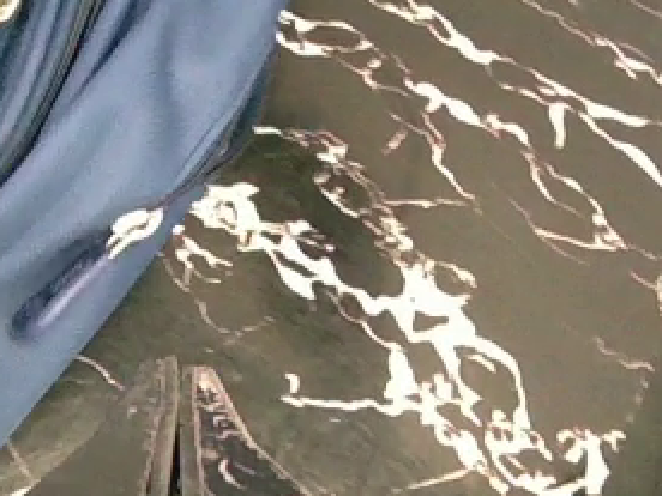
the point at x=483, y=274 distance from lens (inches)	15.5
the point at x=368, y=168 depth from viewpoint (inches)	15.5
viewer distance to the point at x=454, y=101 (inches)	16.6
far object the point at x=646, y=238 vs the point at x=116, y=149	point at x=646, y=238
the point at x=576, y=319 range from camera (inches)	15.7
depth reading for the point at x=557, y=173 (inches)	16.8
